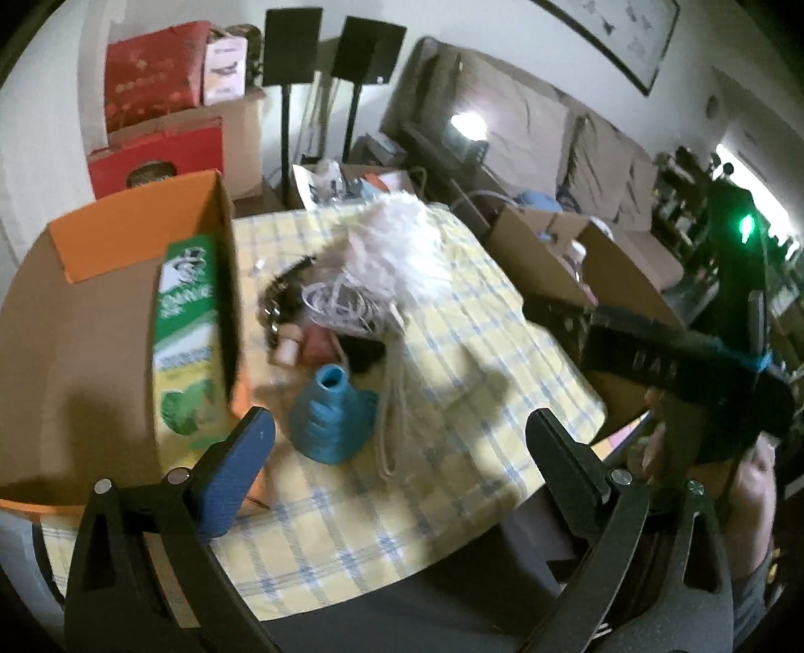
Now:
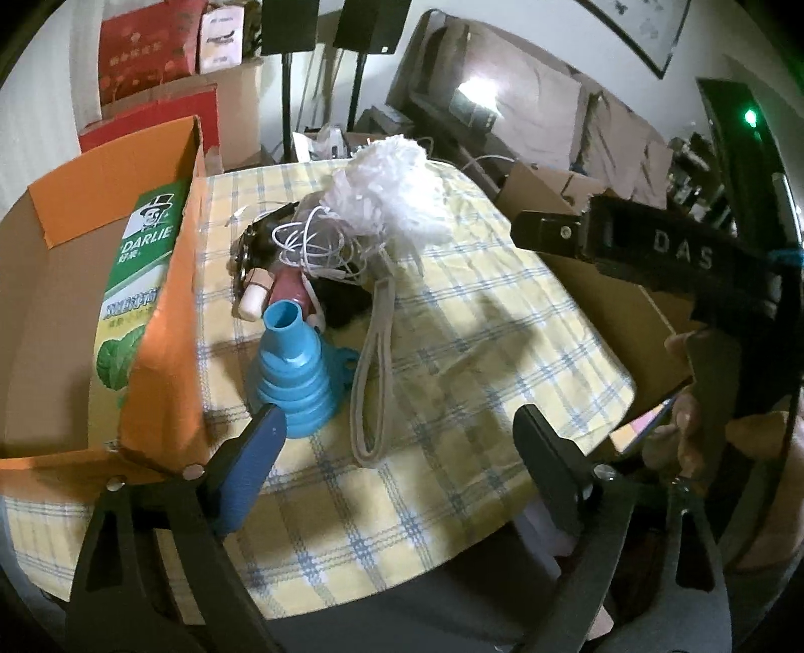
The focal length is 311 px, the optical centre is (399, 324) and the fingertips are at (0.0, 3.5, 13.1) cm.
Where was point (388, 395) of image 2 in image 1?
[403, 428]
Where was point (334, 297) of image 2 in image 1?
[355, 348]
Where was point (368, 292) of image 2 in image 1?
[383, 343]
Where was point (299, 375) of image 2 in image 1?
[340, 418]
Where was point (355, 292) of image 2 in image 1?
[373, 344]
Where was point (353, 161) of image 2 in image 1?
[362, 217]
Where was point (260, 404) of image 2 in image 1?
[308, 440]
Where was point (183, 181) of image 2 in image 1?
[210, 236]
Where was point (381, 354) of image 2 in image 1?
[396, 396]
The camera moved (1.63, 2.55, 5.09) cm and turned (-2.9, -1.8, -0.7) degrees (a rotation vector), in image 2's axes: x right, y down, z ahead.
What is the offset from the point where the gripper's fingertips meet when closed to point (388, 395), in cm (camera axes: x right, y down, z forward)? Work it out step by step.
Same point in image 1: (403, 428)
Lens distortion: small
Corrected for the turn = (403, 428) rotated by (2.9, 1.8, 0.7) degrees = (411, 411)
Disparity in x = 411 - 388 = 23 px
Pixels from centre = 411 - 399 = 12 px
Depth = (focal length * move right - pixels from centre * move ahead) / disparity = (311 * 1.63 - 12 * 5.09) / 23 = (506.93 - 61.08) / 23 = 445.85 / 23 = 19.4 cm
Right of the camera: about -0.7 cm
Down from the camera: about 4.6 cm
From the fingertips = (right, down, depth) - fingertips = (-0.7, 4.6, 19.4) - (0.0, 3.5, 13.1) = (-0.7, 1.1, 6.3) cm
Between the fingers? no
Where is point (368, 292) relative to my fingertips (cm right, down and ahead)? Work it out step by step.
Same point in image 1: (383, 343)
Lens distortion: small
Corrected for the turn = (383, 343) rotated by (2.9, 1.8, 0.7) degrees = (393, 327)
Disparity in y = 327 - 292 = 35 px
Pixels from centre = 327 - 324 = 3 px
Depth = (focal length * move down - pixels from centre * move ahead) / disparity = (311 * 2.55 - 3 * 5.09) / 35 = (793.05 - 15.27) / 35 = 777.78 / 35 = 22.2 cm
Right of the camera = (x - centre x) * depth / focal length = (368 - 399) * 22.2 / 311 = -2.2 cm
Down from the camera = (y - centre y) * depth / focal length = (292 - 324) * 22.2 / 311 = -2.3 cm
From the fingertips = (right, down, depth) - fingertips = (-2.2, -2.3, 22.2) - (0.0, 3.5, 13.1) = (-2.2, -5.8, 9.1) cm
Between the fingers? no
